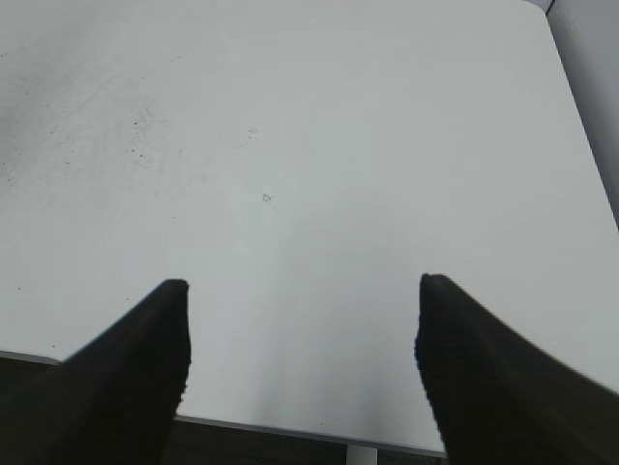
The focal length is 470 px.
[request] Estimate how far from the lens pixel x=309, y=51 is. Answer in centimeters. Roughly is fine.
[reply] 54 cm, roughly.
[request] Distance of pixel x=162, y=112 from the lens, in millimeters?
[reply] About 463 mm.
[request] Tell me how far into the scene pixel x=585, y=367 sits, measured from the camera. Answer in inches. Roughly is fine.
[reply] Close to 14 in.
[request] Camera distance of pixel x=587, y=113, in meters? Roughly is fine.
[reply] 0.54 m or so.
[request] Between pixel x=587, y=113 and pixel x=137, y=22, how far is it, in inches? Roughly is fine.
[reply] I'd say 21 in.
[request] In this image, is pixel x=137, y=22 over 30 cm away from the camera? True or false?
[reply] True.
